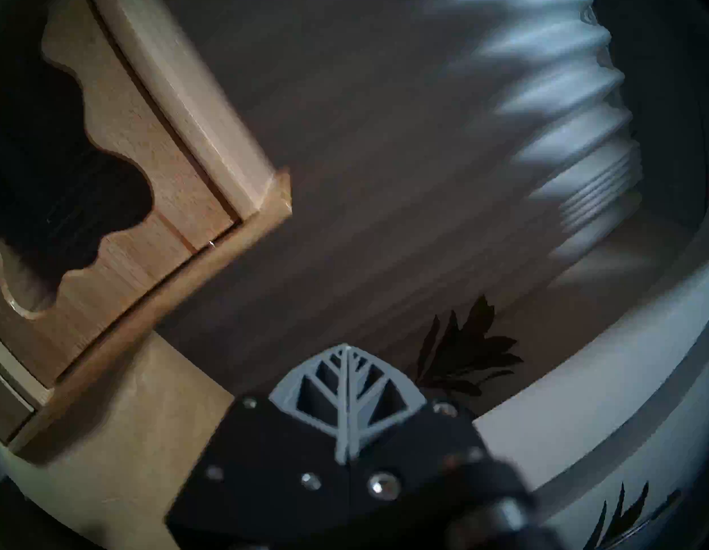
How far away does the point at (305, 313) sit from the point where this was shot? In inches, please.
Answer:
46.7
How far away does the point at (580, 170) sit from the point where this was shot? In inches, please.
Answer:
49.9
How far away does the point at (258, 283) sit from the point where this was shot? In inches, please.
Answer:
42.6
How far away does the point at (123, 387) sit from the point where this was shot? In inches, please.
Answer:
14.6
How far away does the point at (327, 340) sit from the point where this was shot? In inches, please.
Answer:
50.0
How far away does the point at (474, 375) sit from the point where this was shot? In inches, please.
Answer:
44.9
